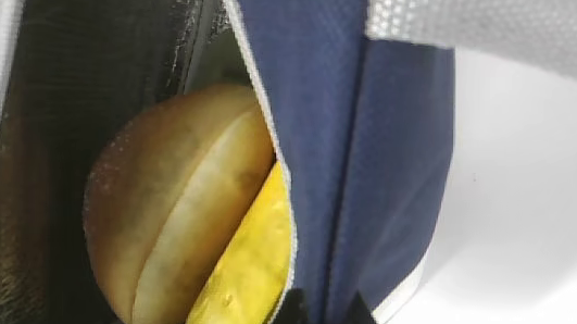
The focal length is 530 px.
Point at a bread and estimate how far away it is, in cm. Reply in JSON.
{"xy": [173, 187], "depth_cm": 20.2}
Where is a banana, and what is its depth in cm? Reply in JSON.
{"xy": [245, 285], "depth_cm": 20.2}
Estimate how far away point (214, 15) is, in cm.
26.4
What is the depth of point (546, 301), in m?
0.247
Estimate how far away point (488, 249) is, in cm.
26.2
